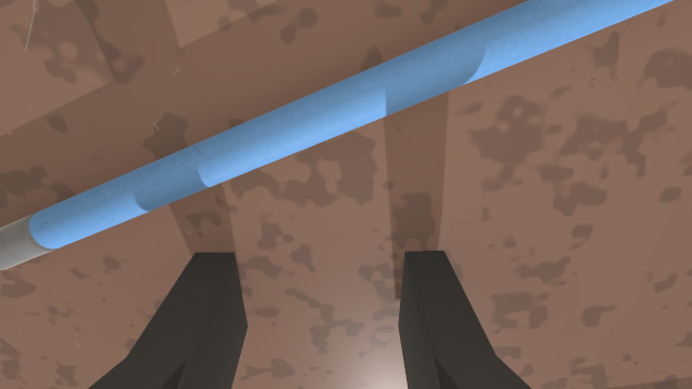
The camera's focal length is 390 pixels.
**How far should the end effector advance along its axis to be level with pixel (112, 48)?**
0.005 meters

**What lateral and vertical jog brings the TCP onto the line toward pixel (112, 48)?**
0.032 meters left, then 0.047 meters up

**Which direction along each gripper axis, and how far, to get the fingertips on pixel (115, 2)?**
0.030 meters left, then 0.053 meters up, then 0.005 meters forward

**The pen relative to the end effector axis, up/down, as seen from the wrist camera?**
0.038 meters up

